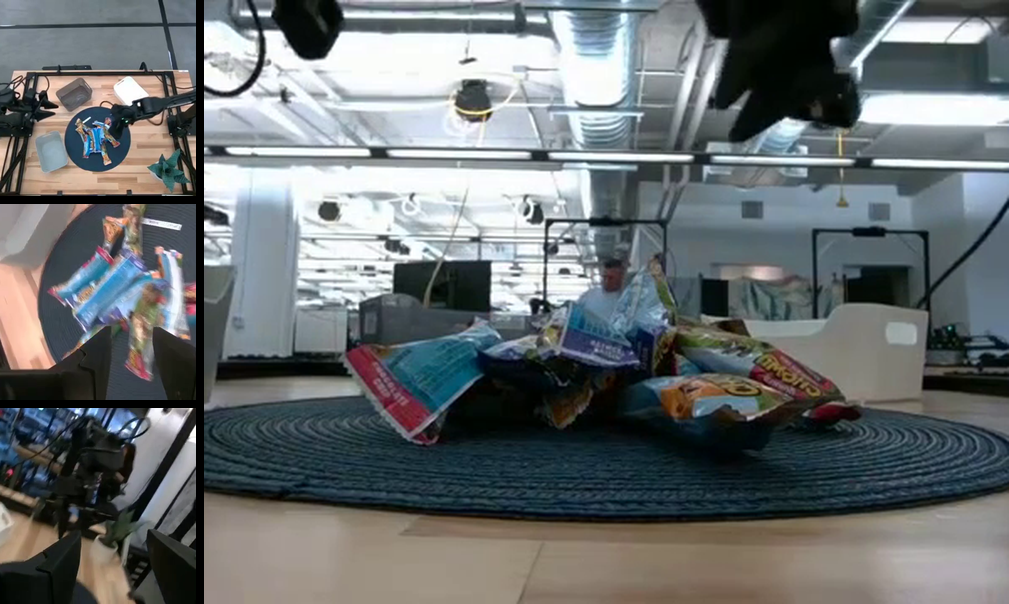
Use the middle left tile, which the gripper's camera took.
Does the orange-brown bar @ (137,337) appear on the left or right relative to the tool tip?
right
How much approach distance remains between the fingertips and the orange-brown bar @ (137,337)?
4.4 inches
How big a vertical shift, in the gripper frame, aims the gripper at the orange-brown bar @ (137,337)?
down by 2.8 inches
